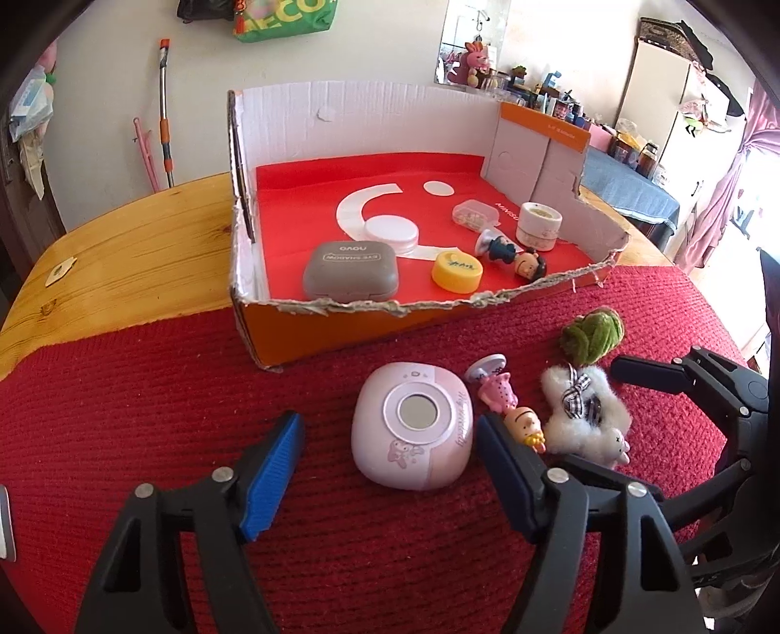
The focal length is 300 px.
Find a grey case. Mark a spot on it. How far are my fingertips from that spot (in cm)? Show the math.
Where the fingertips would meet: at (390, 416), depth: about 13.1 cm
Grey case: at (348, 272), depth: about 14.4 cm
Forward = object depth - fingertip depth = 14.4 - 13.1 = 1.3 cm
Right of the fingertips: about -2.0 cm
Down from the fingertips: about -6.7 cm
Total distance = sqrt(forward^2 + right^2 + down^2) = sqrt(1.3^2 + (-2.0)^2 + (-6.7)^2) = 7.1 cm
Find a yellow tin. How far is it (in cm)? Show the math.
Location: (457, 270)
Edge pixels: (434, 263), (481, 280)
Size in the image = sqrt((481 - 434)^2 + (280 - 263)^2) = 50 px
Actual size: about 3.0 cm
Distance = focal length * actual size / size in the image = 300 * 3.0 / 50 = 18.0 cm
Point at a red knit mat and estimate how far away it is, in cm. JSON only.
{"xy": [146, 415], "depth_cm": 11.0}
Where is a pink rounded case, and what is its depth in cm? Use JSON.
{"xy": [412, 431], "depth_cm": 10.1}
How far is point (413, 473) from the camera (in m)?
0.095
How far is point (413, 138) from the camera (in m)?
0.265
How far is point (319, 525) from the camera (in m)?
0.097
